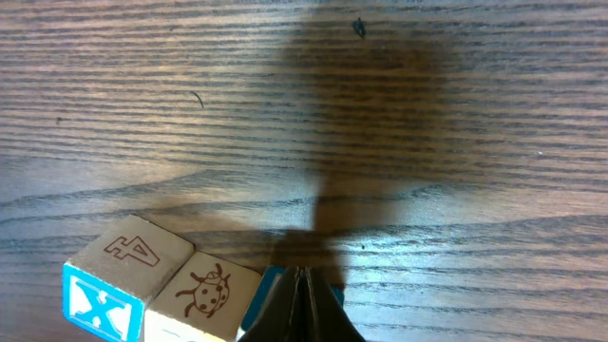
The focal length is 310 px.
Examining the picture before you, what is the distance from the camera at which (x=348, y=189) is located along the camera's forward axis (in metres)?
0.10

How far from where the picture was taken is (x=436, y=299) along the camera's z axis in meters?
0.11

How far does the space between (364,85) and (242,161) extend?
46 millimetres

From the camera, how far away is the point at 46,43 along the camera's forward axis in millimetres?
103

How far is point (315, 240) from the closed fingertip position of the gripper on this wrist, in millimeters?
17

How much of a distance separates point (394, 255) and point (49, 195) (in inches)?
5.64

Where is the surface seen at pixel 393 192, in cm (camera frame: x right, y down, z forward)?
(2.8, 0.7, 9.4)

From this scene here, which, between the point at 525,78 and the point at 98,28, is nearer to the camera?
the point at 525,78

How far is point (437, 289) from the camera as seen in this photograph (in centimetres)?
10.4

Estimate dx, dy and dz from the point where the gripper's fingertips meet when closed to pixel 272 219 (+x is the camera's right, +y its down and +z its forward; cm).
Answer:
(-1.0, -1.7, 1.4)

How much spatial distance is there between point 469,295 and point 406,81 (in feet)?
0.24

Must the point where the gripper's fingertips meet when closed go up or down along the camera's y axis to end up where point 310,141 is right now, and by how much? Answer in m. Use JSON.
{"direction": "up", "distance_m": 0.044}

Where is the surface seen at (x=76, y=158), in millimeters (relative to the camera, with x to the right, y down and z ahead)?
(-88, -4, 119)

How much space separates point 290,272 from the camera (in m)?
0.09

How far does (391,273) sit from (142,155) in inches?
3.86

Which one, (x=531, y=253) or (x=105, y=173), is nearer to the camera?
(x=531, y=253)

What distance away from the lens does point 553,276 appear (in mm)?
93

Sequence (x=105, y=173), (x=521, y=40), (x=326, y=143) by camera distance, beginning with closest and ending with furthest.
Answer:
1. (x=521, y=40)
2. (x=326, y=143)
3. (x=105, y=173)

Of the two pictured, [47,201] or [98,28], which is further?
[47,201]

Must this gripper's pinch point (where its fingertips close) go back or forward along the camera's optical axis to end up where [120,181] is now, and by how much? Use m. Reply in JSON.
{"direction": "forward", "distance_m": 0.024}

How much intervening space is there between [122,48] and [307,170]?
2.76 inches

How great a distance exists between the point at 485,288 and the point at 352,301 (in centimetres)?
4.5

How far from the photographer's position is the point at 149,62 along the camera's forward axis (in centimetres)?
9.6

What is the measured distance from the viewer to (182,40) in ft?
0.30

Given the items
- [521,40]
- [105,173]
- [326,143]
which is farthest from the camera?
[105,173]

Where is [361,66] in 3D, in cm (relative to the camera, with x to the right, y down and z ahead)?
(1.6, -2.8, 8.3)

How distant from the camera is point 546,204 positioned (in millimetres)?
85
